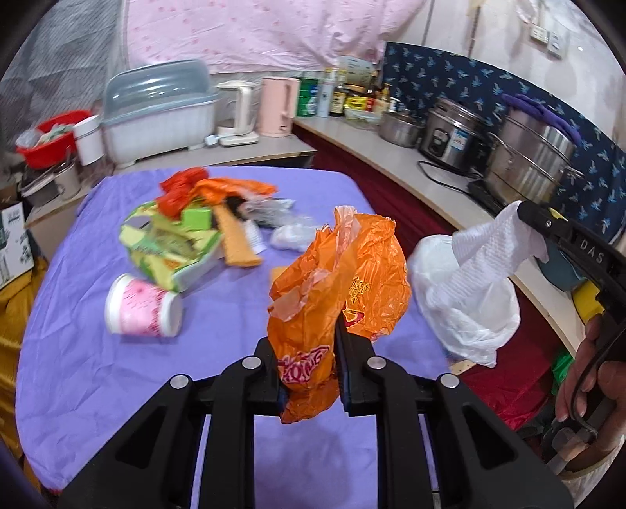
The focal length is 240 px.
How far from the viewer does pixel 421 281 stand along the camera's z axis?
35.4 cm

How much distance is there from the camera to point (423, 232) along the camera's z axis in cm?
64.2

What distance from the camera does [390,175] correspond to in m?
0.62

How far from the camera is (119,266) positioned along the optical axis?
0.28 meters

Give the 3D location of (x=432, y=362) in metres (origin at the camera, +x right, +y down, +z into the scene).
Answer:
(0.166, 0.151, 0.284)

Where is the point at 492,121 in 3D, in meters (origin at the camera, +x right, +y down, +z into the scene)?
(0.759, -0.565, 0.694)

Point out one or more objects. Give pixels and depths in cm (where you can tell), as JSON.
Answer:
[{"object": "white foam sheet", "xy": [489, 242]}, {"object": "orange plastic bag", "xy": [340, 289], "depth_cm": 9.0}, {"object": "pink paper cup", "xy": [143, 311], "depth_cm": 20.7}]

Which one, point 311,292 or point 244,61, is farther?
point 244,61

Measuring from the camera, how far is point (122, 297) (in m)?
0.20

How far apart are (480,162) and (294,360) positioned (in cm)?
120.1

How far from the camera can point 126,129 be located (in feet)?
1.53

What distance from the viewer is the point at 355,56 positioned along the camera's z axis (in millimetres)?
950

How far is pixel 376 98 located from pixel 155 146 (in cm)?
101.8

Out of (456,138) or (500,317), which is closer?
(500,317)

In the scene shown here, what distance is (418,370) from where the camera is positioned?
272 millimetres

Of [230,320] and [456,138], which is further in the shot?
[456,138]

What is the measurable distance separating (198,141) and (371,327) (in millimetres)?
794

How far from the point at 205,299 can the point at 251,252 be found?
0.304ft
